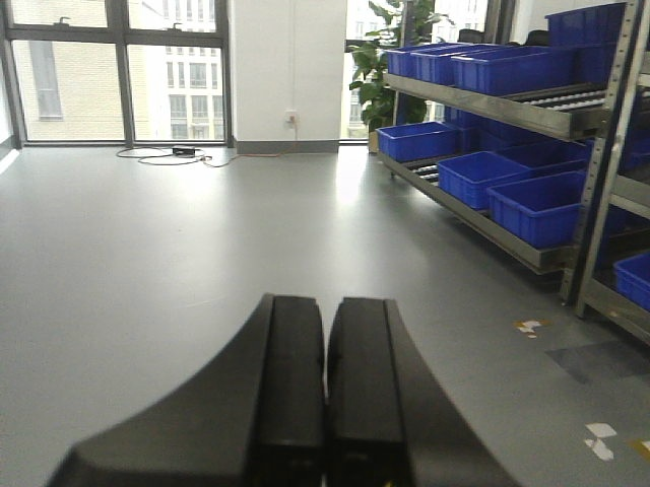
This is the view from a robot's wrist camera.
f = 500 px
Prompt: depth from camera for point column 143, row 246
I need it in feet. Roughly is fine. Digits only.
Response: 8

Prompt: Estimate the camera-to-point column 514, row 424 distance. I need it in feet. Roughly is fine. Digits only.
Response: 4

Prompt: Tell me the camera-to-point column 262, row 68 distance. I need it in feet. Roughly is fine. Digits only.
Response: 13

